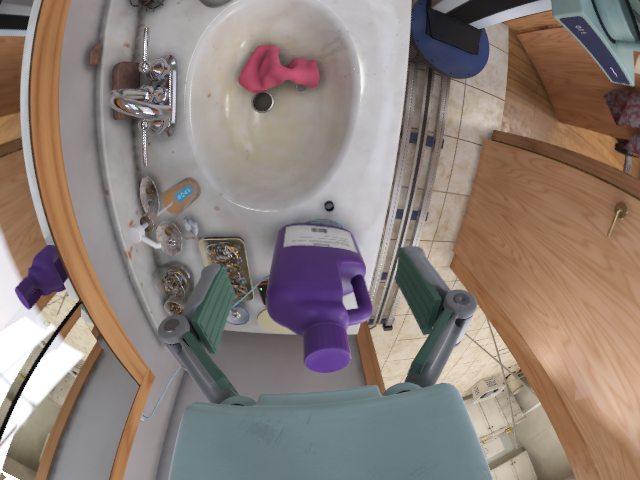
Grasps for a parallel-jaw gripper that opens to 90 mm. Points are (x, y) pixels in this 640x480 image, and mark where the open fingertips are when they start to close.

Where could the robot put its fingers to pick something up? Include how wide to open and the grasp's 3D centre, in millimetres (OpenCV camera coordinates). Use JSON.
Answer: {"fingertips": [[185, 231], [201, 215]], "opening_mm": 57, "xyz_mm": [-269, -35, 472]}

